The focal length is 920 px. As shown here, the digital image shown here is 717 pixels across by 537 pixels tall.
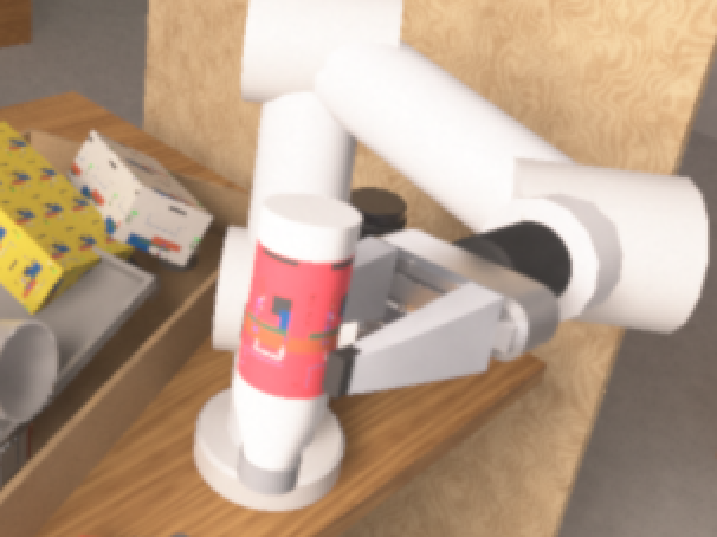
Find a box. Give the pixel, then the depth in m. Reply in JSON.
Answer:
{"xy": [138, 199], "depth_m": 0.963}

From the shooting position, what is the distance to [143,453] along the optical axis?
872mm

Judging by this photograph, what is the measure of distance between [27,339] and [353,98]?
14.87 inches

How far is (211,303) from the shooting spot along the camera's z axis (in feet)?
3.32

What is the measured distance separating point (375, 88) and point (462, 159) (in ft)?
0.28

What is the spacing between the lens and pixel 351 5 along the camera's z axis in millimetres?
685

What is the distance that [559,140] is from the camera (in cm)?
118.7

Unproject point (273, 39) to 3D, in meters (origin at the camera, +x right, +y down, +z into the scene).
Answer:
(-0.063, -0.173, 0.678)

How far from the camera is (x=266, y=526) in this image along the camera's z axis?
2.711 ft

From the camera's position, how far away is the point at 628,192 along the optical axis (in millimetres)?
614

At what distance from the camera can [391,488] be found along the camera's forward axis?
915 millimetres

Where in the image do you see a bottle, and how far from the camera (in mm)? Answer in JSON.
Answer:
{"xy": [289, 332], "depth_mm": 402}

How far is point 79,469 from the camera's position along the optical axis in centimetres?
81.5

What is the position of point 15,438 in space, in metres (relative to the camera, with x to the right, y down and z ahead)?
(-0.301, 0.150, 0.799)
